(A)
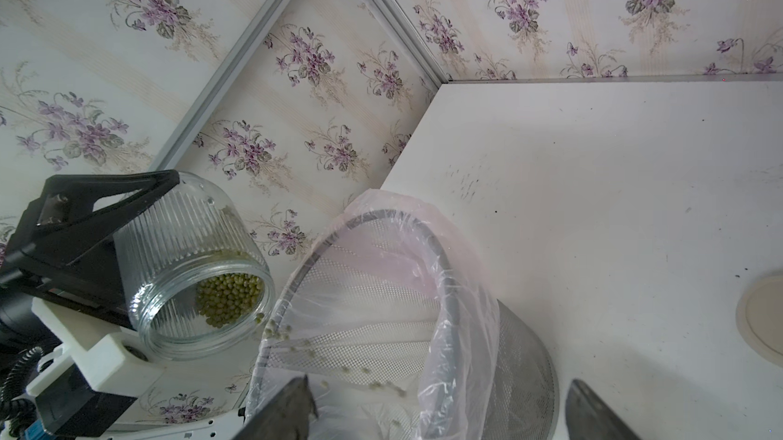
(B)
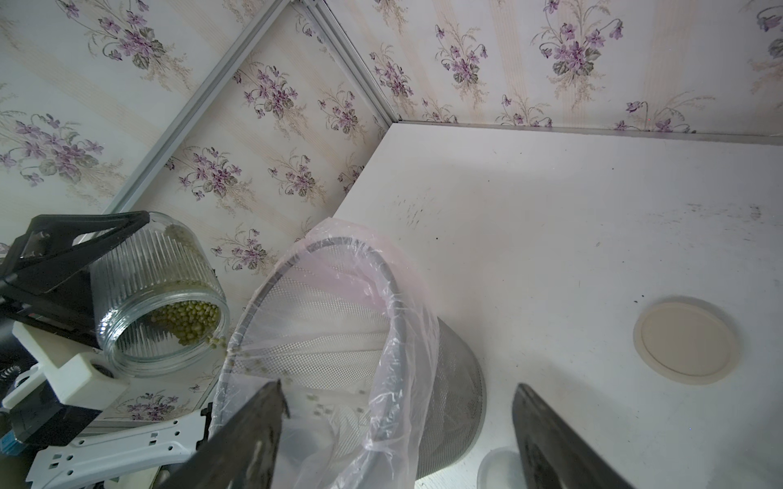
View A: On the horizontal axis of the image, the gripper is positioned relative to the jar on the right.
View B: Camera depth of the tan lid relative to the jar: farther.
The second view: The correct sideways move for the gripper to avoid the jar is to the right.
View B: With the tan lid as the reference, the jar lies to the left in the picture.
